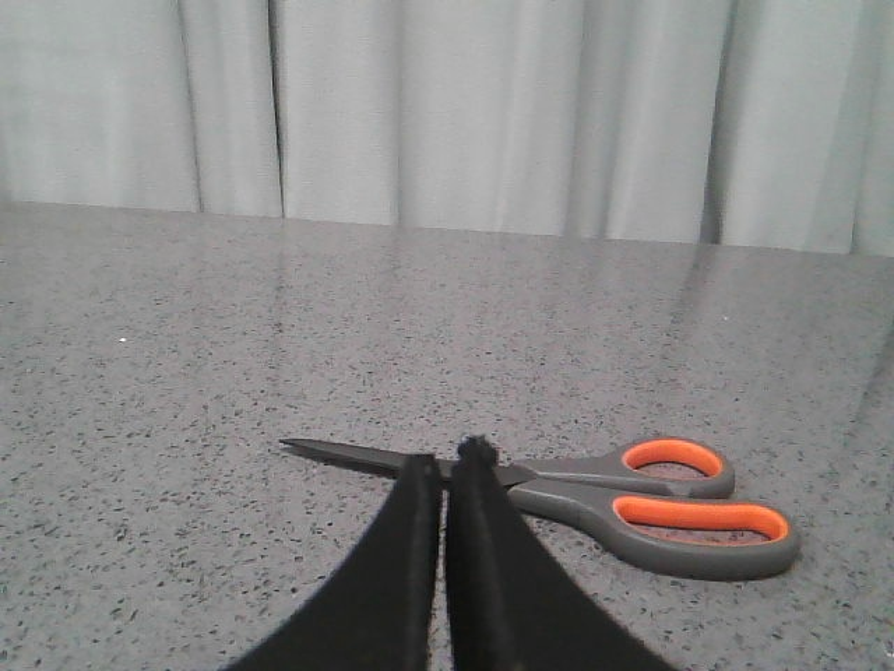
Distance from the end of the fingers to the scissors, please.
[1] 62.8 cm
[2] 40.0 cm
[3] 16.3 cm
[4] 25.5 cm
3
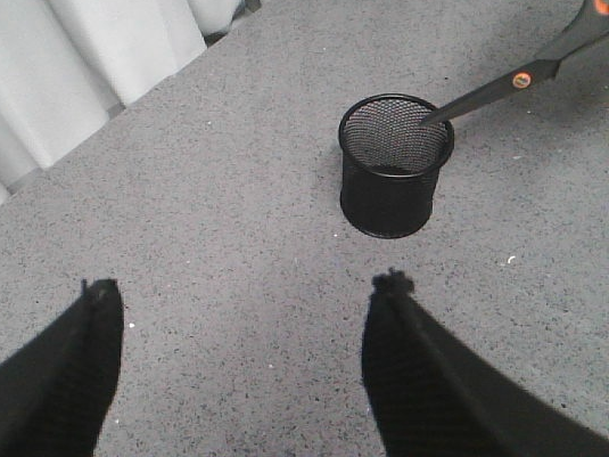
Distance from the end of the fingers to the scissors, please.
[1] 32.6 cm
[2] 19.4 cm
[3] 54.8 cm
1
